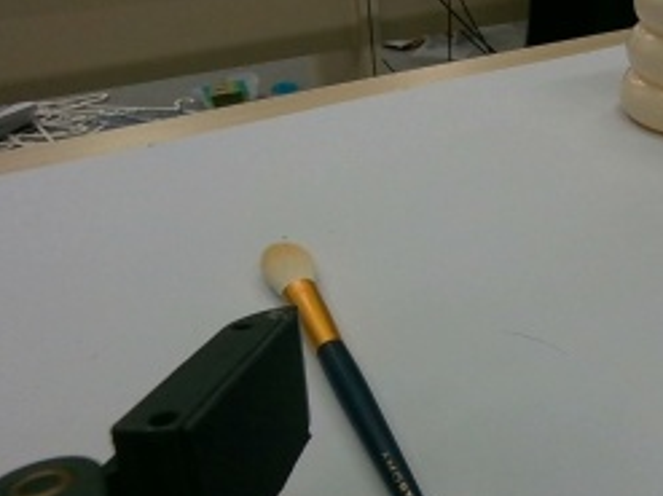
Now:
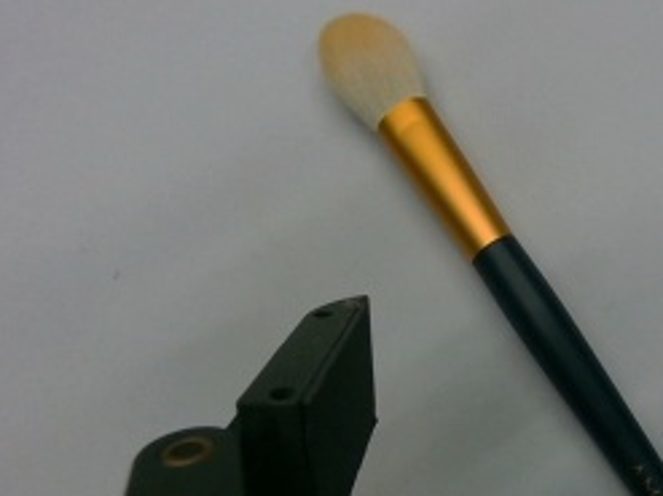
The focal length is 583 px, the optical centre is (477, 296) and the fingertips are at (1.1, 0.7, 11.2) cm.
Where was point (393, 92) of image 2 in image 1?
[295, 275]
